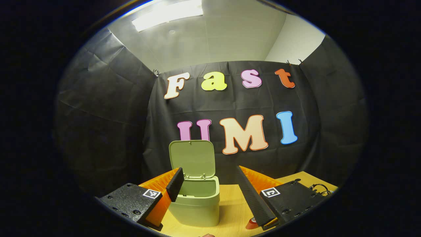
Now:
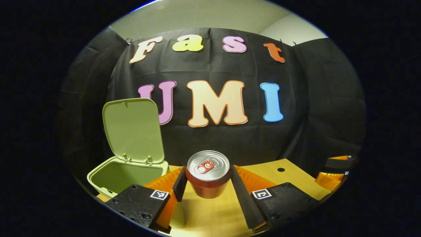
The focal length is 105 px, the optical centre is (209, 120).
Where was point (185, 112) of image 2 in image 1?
[219, 143]
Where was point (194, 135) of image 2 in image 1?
[227, 160]
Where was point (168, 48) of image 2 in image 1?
[198, 87]
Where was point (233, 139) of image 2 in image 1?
[257, 161]
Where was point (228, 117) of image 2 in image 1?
[253, 144]
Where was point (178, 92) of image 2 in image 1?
[212, 128]
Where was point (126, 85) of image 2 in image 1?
[165, 119]
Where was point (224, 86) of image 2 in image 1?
[248, 121]
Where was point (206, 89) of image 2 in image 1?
[234, 125]
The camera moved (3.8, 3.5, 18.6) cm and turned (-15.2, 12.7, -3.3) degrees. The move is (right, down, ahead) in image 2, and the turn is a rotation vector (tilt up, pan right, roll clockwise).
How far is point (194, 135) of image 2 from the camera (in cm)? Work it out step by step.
Same point in image 1: (227, 160)
Lens distortion: too large to triangulate
Depth by eye ≈ 60.7 cm
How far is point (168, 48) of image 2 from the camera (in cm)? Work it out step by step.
Same point in image 1: (198, 87)
Lens distortion: too large to triangulate
Depth by eye ≈ 54.2 cm
